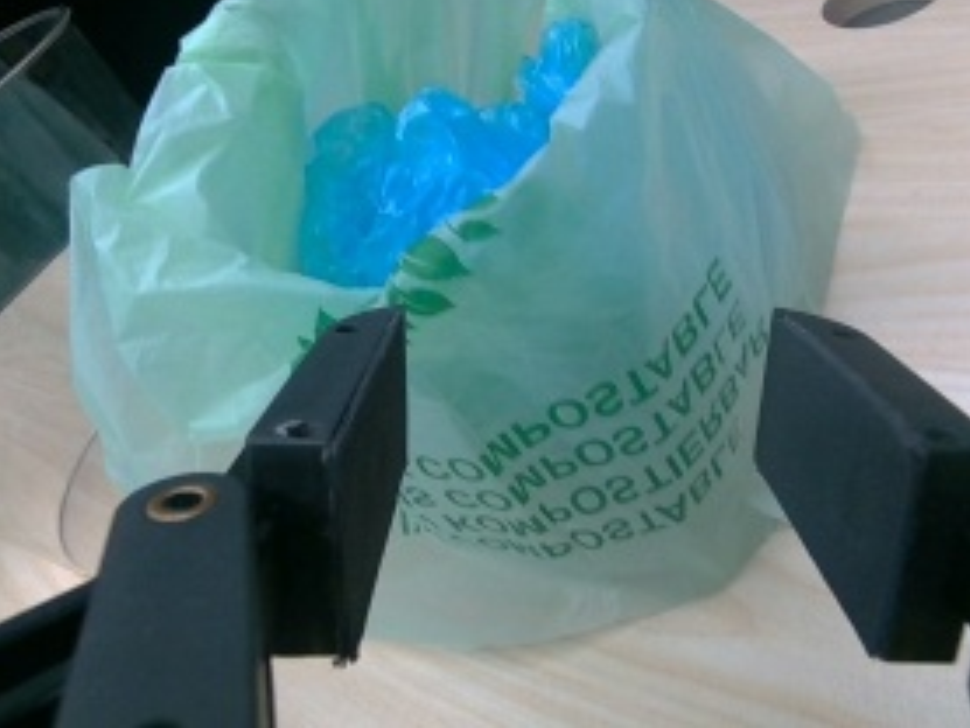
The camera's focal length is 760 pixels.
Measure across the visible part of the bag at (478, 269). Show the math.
Actual size ≈ 20.6 cm
Edge pixels: (71, 269), (831, 269)
Size in pixels = 831 - 71 = 760 px
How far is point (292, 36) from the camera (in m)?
0.20
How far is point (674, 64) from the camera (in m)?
0.15
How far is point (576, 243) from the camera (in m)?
0.13
